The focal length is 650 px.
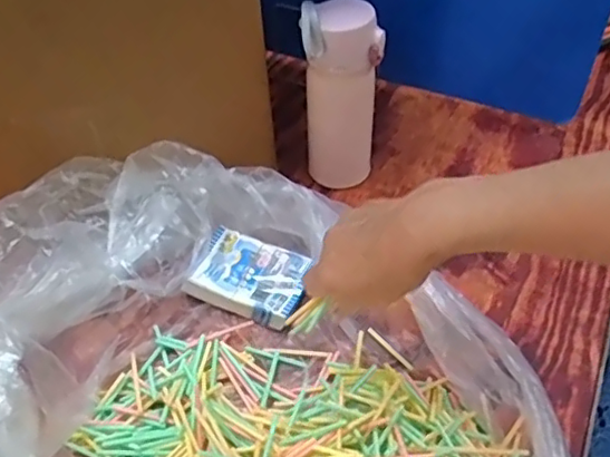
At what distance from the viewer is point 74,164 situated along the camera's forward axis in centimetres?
61.7

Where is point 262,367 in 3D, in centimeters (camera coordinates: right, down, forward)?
(-3.6, 11.9, 55.4)

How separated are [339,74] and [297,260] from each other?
18.1 cm

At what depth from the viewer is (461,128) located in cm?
78.6

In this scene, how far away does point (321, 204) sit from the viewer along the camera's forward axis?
61.0 centimetres

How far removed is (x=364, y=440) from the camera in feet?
1.61

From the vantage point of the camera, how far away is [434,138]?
77.2 cm

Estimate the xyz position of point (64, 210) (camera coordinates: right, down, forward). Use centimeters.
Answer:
(-21.9, -1.7, 59.5)

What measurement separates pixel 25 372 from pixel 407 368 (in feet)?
0.99

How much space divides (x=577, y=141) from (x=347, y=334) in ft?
1.32

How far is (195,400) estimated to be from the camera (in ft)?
1.71

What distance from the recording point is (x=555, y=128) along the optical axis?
2.563 feet

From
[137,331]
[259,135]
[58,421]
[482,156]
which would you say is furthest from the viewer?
[482,156]

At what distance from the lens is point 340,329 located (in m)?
0.57

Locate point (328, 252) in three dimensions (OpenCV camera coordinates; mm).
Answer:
(16, 17, 452)

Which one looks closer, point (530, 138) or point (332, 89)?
point (332, 89)

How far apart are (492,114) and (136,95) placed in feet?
1.42

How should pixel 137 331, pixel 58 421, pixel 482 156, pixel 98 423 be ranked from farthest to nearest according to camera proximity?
pixel 482 156 > pixel 137 331 > pixel 98 423 > pixel 58 421

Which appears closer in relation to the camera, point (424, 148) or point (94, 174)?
point (94, 174)

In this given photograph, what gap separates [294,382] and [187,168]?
217 mm

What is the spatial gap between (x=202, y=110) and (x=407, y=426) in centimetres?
36.1

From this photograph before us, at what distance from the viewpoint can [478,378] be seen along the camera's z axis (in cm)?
51.0
